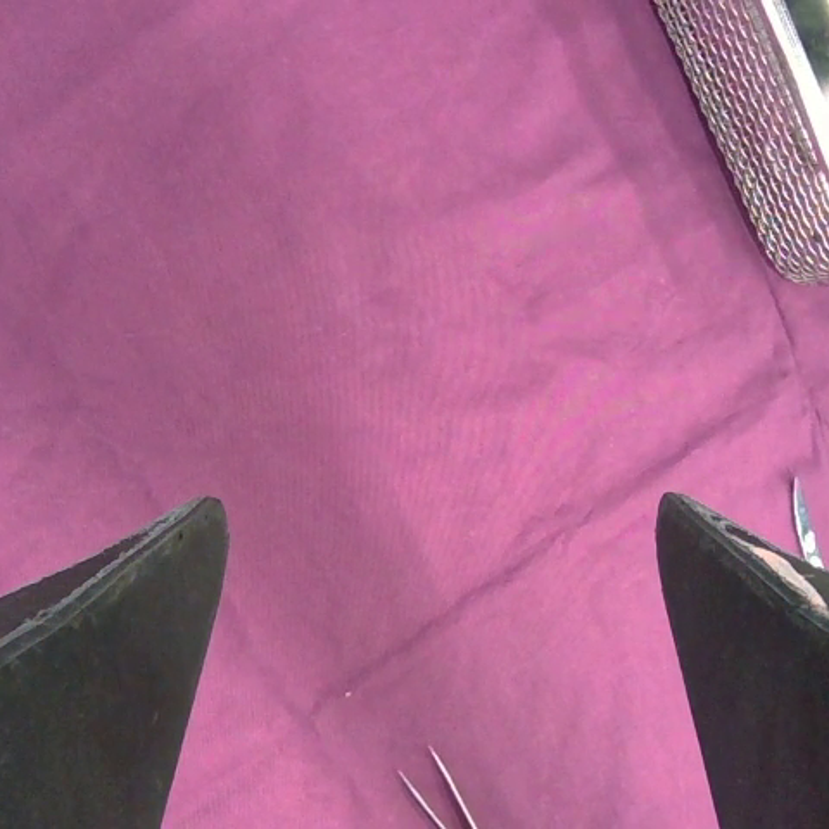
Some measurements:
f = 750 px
[request] How far sideways must you move the gripper to be aligned with the cloth at (304, 259)?
[A] right 5.6 cm
[B] left 5.6 cm
[reply] B
[request] Is the gripper going to be short of the cloth at (304, 259) even after moving 10 cm in the direction it points?
[A] No
[B] Yes
[reply] B
